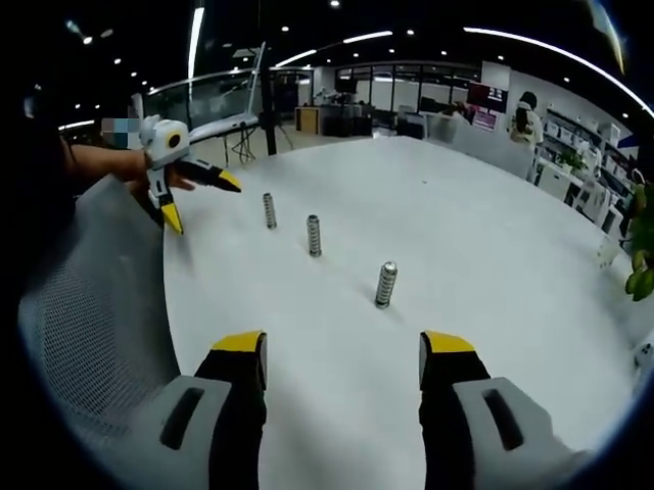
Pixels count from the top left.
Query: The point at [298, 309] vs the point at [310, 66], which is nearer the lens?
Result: point at [298, 309]
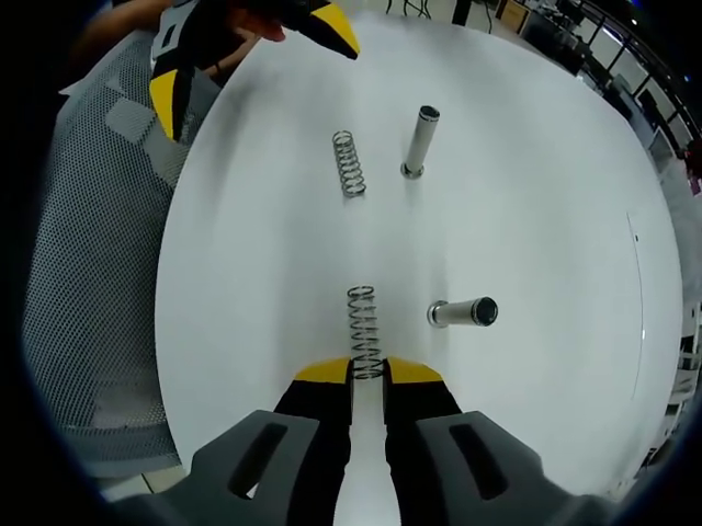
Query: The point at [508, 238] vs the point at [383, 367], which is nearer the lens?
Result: point at [383, 367]
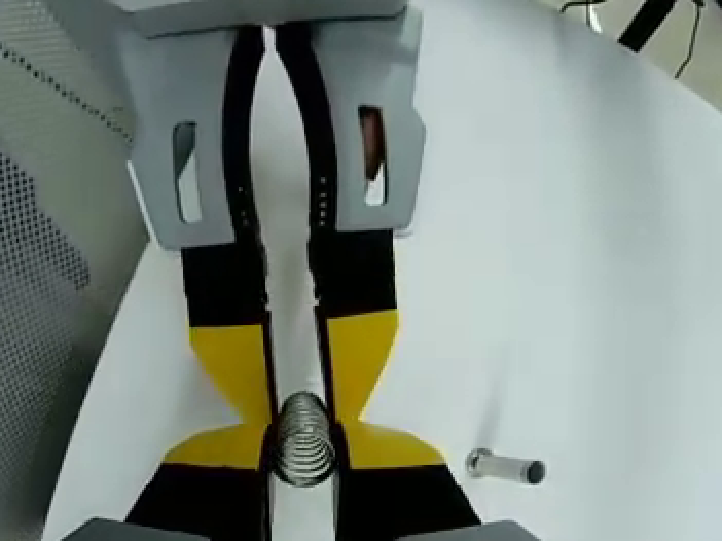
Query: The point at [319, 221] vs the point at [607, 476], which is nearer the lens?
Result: point at [319, 221]
